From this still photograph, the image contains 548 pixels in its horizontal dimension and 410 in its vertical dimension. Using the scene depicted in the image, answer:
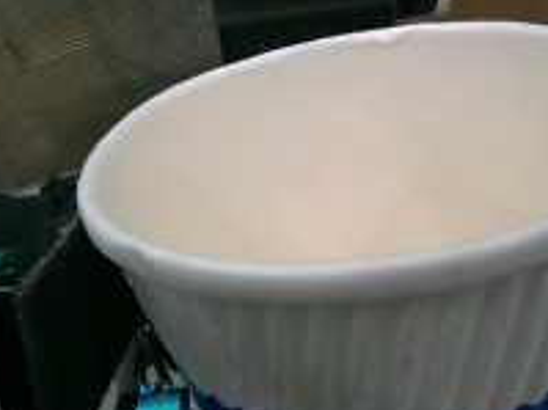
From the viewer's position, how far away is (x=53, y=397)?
0.247 ft

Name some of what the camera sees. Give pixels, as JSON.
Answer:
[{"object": "cup", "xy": [384, 177]}]

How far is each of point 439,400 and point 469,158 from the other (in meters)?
0.050

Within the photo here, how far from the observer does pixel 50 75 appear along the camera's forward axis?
6.932ft

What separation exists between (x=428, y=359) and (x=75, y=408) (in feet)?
0.159

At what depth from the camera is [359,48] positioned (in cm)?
10.5

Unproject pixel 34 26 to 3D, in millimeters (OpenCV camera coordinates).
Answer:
(-778, -584, 2042)

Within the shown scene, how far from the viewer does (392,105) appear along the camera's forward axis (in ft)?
0.339

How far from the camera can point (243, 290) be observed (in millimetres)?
54

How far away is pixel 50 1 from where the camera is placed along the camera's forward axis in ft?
6.617

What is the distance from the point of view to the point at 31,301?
0.238 ft

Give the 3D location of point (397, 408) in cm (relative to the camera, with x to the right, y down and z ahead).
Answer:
(1.3, 2.1, 6.1)

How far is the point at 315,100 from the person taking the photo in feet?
0.345
